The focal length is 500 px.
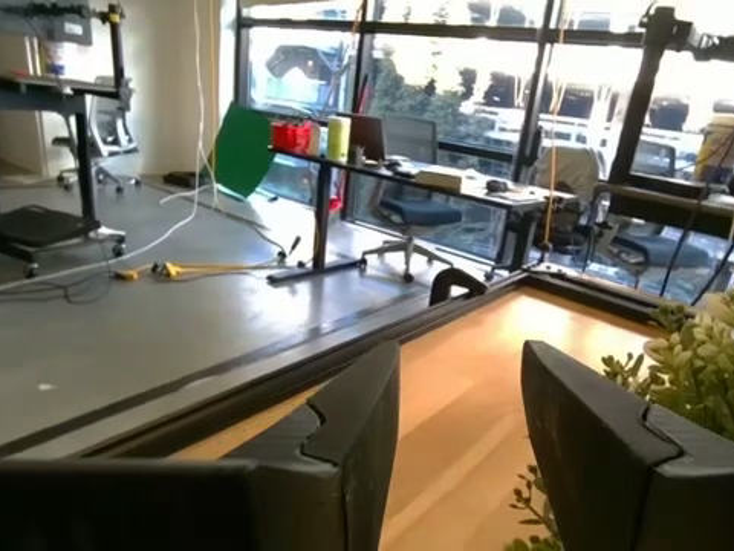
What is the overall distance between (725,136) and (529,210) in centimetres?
110.3

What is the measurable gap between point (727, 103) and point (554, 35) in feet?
7.81

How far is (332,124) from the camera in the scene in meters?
2.76

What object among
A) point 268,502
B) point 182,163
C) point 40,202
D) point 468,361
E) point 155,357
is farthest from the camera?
point 182,163

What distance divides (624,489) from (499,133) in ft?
12.59

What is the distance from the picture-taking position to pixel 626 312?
2.345ft

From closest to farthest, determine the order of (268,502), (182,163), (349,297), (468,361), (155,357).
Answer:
(268,502), (468,361), (155,357), (349,297), (182,163)

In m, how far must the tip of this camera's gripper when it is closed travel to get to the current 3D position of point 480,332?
0.52

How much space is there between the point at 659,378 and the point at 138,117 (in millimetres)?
6072

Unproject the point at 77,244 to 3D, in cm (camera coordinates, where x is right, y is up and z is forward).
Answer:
(-181.4, 19.6, 331.7)

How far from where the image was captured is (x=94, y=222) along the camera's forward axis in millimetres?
3518

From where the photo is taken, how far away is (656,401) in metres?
0.13

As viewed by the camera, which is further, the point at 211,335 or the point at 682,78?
the point at 211,335

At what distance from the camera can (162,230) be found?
4222mm

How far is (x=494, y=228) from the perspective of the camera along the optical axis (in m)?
3.67

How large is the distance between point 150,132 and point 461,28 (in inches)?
138.21

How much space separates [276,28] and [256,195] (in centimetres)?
161.1

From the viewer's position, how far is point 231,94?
5.31 metres

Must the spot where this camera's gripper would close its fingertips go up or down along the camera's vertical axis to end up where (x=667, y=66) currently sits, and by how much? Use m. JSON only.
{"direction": "up", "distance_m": 0.592}

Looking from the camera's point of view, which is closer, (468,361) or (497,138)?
(468,361)

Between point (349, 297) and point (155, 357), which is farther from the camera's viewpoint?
point (349, 297)

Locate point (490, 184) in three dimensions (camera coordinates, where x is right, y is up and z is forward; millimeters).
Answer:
(622, 456, 2442)

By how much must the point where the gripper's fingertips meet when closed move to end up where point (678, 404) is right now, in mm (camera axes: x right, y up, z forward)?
(62, -14, 16)

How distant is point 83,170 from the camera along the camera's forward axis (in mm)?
3571

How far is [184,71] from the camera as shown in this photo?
5362 millimetres

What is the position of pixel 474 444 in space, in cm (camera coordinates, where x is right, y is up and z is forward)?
(8.8, -13.7, 39.2)

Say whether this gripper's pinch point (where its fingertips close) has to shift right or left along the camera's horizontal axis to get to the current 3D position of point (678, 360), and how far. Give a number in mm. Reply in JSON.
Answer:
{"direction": "right", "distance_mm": 66}
